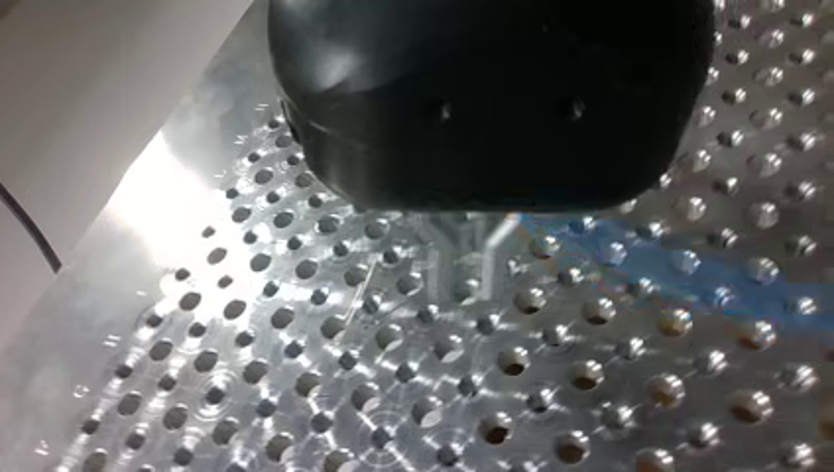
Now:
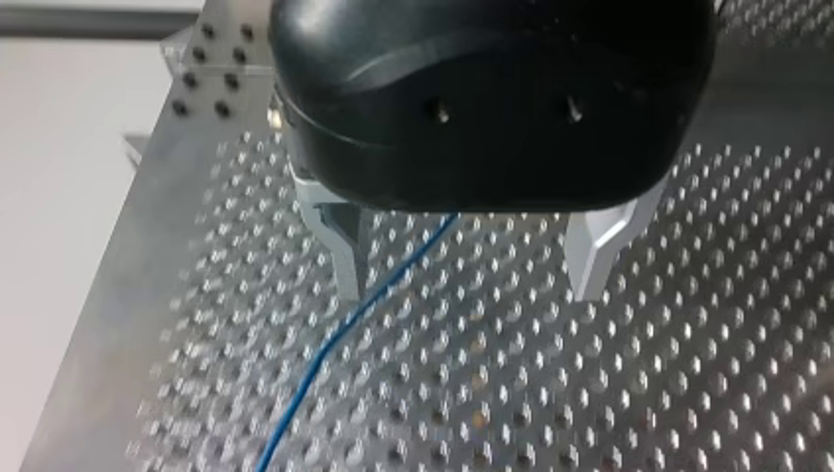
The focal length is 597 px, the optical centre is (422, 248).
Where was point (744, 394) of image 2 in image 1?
out of view
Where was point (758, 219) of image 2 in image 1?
out of view
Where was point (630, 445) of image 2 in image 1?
out of view
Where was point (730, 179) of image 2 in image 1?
out of view
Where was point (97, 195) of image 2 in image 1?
out of view
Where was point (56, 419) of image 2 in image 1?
out of view
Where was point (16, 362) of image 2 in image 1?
out of view
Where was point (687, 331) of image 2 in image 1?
out of view
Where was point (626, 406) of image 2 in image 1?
out of view
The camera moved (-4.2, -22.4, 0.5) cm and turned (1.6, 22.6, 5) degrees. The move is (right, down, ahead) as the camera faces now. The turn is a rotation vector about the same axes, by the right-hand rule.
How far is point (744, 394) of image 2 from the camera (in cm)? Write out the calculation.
Same point in image 1: out of view, so can't triangulate
Estimated depth: about 29.9 cm
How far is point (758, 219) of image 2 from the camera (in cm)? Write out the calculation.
Same point in image 1: out of view, so can't triangulate
Estimated depth: about 36.6 cm
